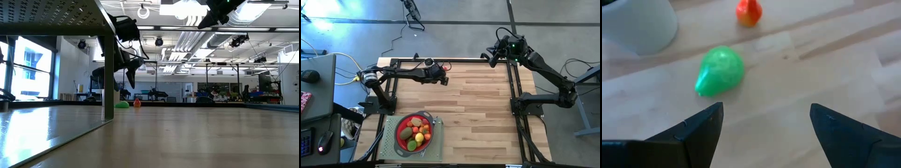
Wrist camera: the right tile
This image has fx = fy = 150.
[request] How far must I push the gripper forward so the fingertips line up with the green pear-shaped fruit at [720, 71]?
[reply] 58 millimeters
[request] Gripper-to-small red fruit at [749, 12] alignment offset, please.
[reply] left by 14 millimeters; up by 74 millimeters
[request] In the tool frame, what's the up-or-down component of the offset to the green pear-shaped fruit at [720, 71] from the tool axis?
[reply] up by 15 millimeters
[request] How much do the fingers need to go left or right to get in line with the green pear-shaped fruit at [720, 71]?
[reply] left by 44 millimeters
